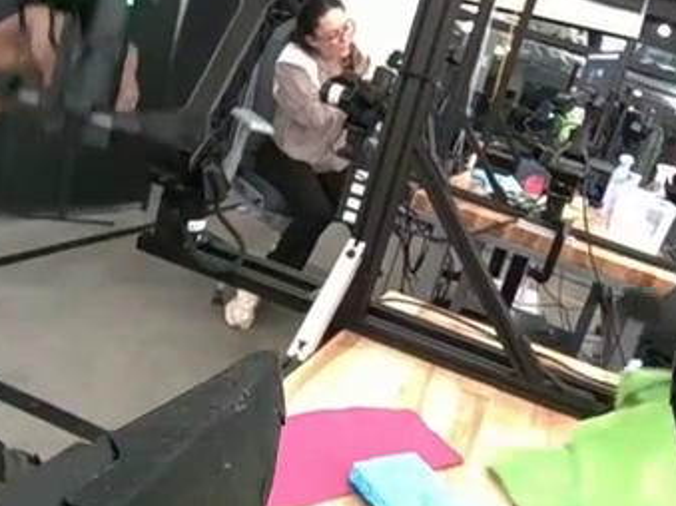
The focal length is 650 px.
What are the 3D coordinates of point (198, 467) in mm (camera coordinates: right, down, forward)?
(-15, 24, 75)

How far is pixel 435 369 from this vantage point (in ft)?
2.37

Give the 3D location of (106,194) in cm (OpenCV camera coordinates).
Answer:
(-118.3, -30.2, 358.8)

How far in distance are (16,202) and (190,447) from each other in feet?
10.99

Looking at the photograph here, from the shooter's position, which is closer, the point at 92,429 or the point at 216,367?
the point at 92,429

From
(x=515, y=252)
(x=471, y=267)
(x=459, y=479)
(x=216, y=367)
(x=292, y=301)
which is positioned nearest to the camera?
(x=459, y=479)

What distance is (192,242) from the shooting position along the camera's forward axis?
0.83m

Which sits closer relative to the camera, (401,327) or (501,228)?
(401,327)

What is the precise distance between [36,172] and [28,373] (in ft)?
4.51

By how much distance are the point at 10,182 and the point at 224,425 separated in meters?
3.29

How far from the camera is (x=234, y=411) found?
8.4 centimetres

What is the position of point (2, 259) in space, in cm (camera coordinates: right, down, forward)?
(-130.3, 3.2, 275.8)

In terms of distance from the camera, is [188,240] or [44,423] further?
[44,423]

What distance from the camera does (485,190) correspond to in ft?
6.33

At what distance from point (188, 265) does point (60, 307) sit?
73.08 inches

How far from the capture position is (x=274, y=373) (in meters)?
0.10

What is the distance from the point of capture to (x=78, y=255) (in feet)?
9.79

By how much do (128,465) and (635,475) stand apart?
23.46 inches

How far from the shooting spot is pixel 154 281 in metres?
2.92

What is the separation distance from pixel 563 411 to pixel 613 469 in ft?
0.40

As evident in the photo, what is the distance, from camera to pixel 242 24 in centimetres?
74.8

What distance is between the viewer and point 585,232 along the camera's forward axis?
5.784 ft

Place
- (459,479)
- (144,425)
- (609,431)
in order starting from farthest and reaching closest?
(609,431)
(459,479)
(144,425)
